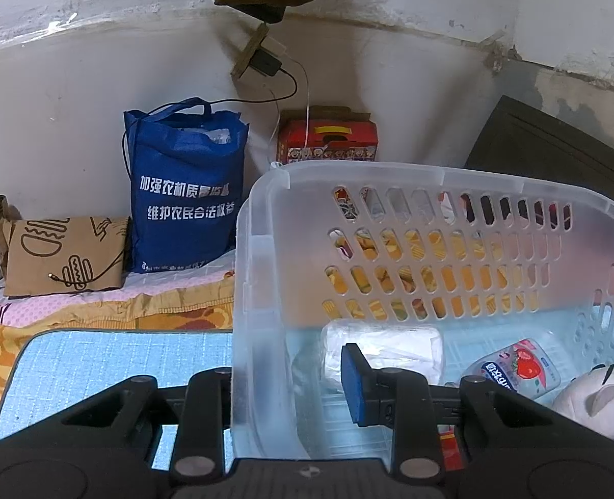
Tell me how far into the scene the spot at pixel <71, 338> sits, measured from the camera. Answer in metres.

0.240 metres

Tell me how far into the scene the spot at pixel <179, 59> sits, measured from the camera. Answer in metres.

0.709 metres

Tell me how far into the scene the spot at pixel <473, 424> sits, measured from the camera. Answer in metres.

0.072 metres

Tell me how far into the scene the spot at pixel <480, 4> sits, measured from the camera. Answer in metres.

0.879 metres

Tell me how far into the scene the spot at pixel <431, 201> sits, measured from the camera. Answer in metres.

0.211 metres

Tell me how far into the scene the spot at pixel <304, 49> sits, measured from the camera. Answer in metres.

0.812 metres

